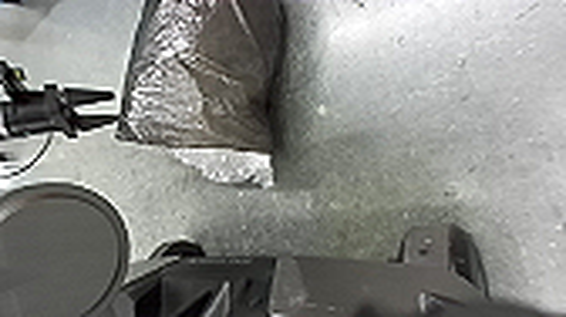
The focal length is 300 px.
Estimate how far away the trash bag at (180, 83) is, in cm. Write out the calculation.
Physical size ~ 21.3 cm
Edge pixels: (127, 79), (267, 92)
Size in pixels = sqrt((267 - 127)**2 + (92 - 79)**2) = 141 px
Depth = focal length * physical size / size in pixels = 300 * 21.3 / 141 = 45.3 cm
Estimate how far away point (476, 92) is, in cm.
39.7
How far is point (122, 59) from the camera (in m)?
0.895
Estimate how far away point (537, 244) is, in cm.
37.3
